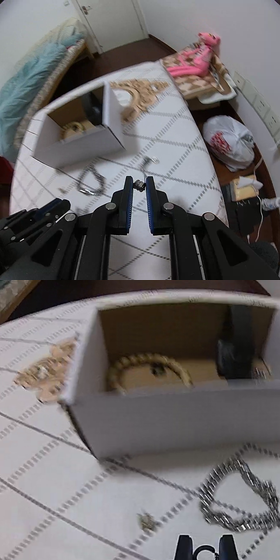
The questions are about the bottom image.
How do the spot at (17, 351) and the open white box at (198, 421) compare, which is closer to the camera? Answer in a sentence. The open white box at (198, 421) is closer.
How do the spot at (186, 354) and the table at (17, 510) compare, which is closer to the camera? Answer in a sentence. The table at (17, 510) is closer.
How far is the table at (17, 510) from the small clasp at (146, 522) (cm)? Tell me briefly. Estimated: 11.2 centimeters.
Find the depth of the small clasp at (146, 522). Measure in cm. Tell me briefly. About 16.6 centimeters.
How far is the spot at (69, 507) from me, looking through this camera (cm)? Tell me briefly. Estimated at 18.1 centimeters.
